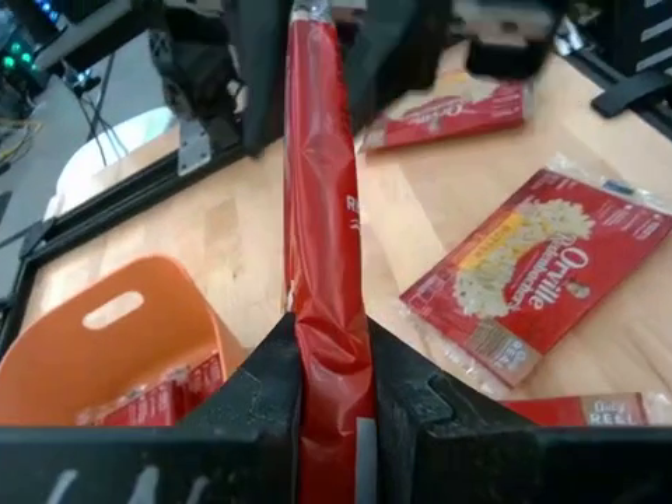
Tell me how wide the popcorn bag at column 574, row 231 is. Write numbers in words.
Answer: Four inches.
